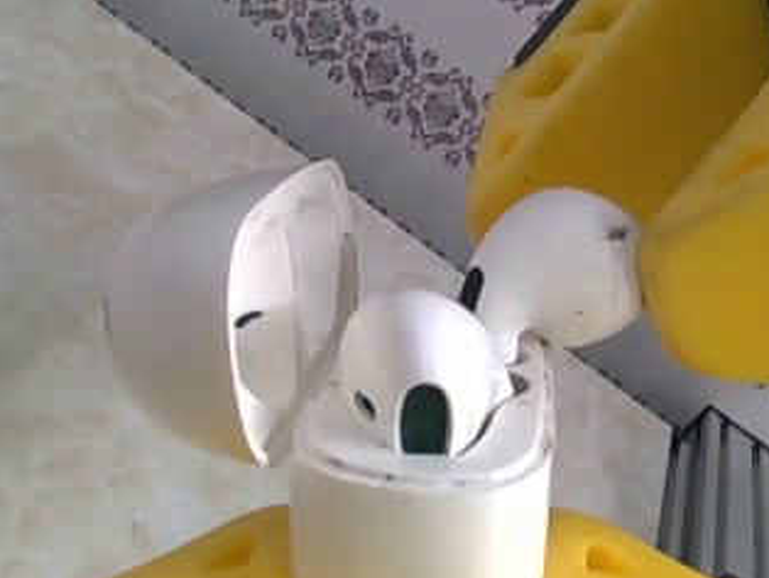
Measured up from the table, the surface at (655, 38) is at 27.8 centimetres.
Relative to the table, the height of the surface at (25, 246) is 0.0 centimetres.
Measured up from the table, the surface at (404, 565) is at 24.8 centimetres.
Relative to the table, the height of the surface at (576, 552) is 24.8 centimetres.
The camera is 29.3 centimetres above the table.
